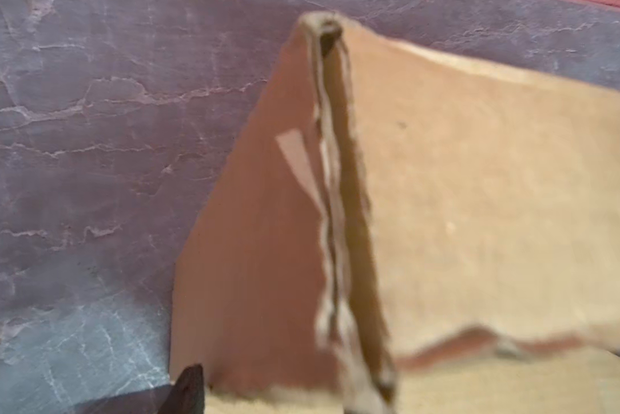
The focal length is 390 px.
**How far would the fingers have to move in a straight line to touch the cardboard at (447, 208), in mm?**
64 mm

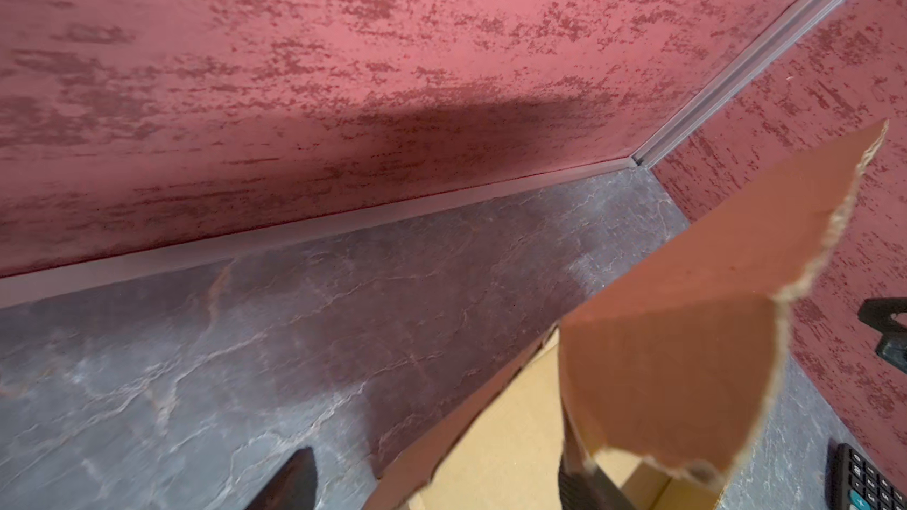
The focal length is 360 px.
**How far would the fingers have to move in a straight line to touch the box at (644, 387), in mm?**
54 mm

